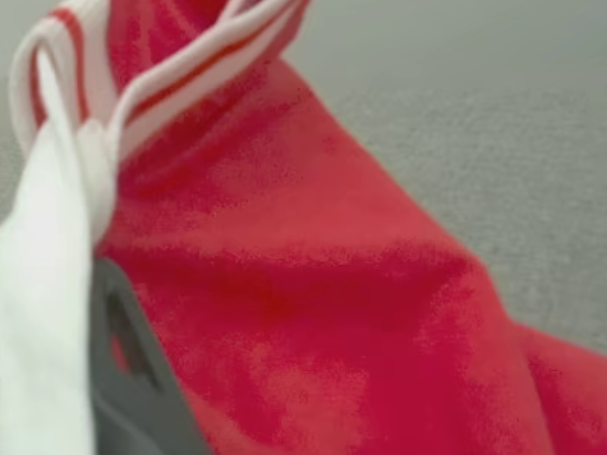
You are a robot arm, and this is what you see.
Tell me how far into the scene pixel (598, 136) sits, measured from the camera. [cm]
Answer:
approximately 32 cm
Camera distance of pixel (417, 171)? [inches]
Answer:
approximately 12 in
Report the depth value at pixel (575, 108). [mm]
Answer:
approximately 342 mm
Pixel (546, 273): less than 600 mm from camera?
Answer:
yes
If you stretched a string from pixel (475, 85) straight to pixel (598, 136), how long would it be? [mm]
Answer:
approximately 71 mm
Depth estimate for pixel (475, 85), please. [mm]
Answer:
approximately 375 mm
